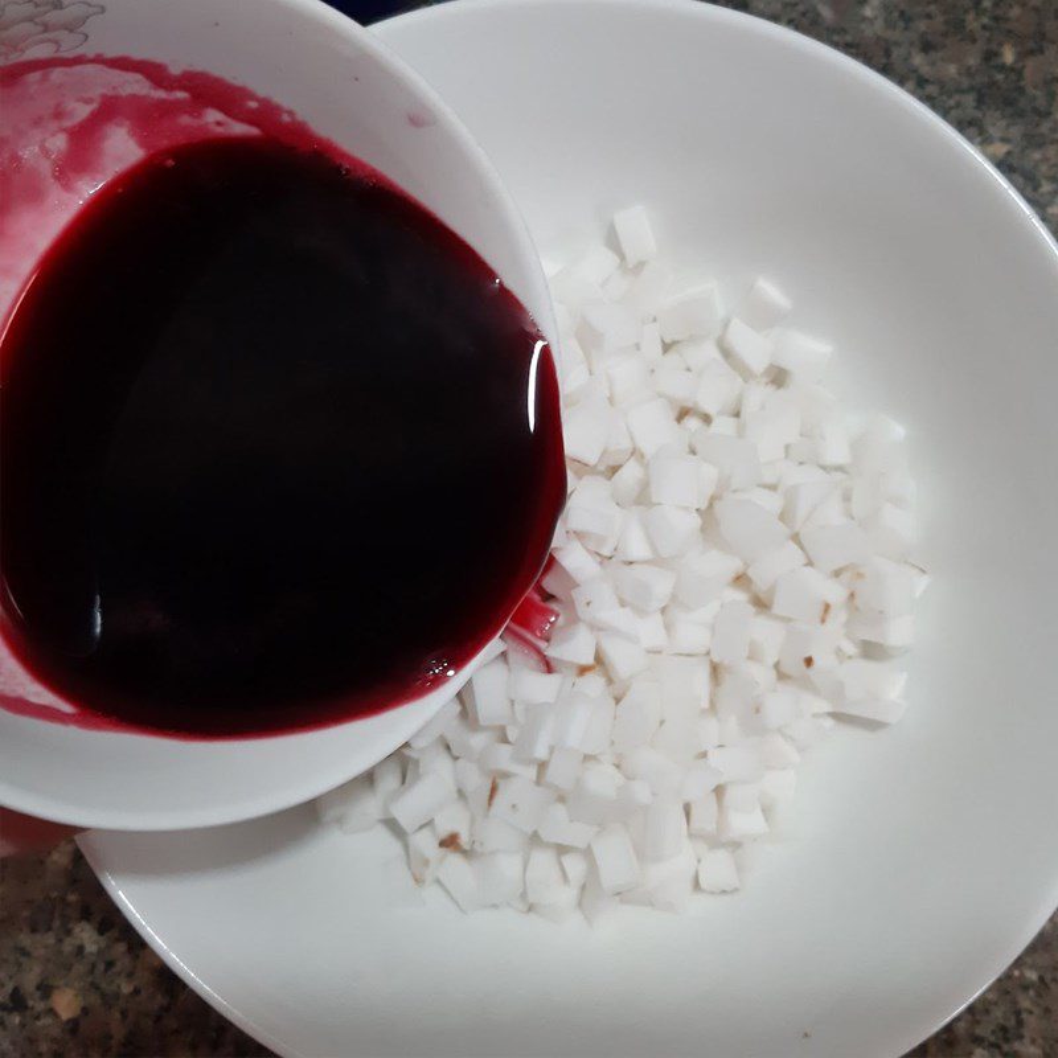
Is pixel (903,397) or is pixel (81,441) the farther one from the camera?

Pixel (903,397).

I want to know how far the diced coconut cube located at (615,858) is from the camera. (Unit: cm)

27.9 centimetres.

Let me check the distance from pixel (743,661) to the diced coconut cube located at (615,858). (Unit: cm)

4.3 centimetres.

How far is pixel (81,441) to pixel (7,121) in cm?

5.4 centimetres.

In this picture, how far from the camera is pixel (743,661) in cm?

28.7 centimetres.

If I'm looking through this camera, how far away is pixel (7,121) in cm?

25.7 centimetres.

